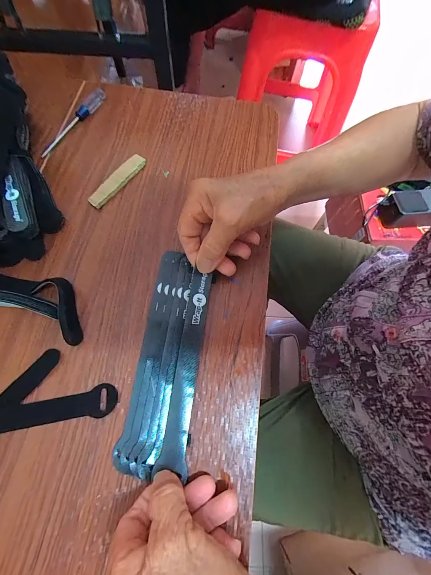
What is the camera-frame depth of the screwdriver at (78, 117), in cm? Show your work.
Opposite edges: (103, 90), (41, 158)
Physical span across the line of sight ~ 12.0 cm
Span in pixels = sqrt((103 - 41)**2 + (158 - 90)**2) = 92 px
Focal length ~ 250 px
Depth = focal length * physical span / span in pixels = 250 * 12.0 / 92 = 32.6 cm
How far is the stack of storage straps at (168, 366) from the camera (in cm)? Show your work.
Opposite edges: (176, 251), (148, 480)
Physical span across the line of sight ~ 21.5 cm
Span in pixels = sqrt((176 - 148)**2 + (480 - 251)**2) = 231 px
Depth = focal length * physical span / span in pixels = 250 * 21.5 / 231 = 23.3 cm
